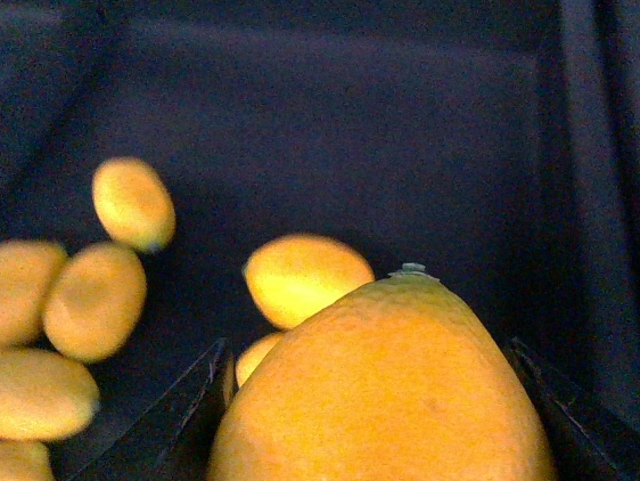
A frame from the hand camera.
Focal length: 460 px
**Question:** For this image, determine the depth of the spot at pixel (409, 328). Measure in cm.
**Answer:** 7.3

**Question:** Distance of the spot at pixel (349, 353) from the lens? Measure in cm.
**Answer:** 7.1

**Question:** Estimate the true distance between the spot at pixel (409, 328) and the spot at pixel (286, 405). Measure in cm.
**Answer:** 2.3

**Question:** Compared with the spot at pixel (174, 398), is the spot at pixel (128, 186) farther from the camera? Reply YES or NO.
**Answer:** YES.

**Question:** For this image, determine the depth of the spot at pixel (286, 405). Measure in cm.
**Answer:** 6.8

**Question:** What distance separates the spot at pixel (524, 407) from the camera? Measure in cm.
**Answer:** 7.3

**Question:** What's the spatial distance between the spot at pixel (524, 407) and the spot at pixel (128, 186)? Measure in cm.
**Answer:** 35.3

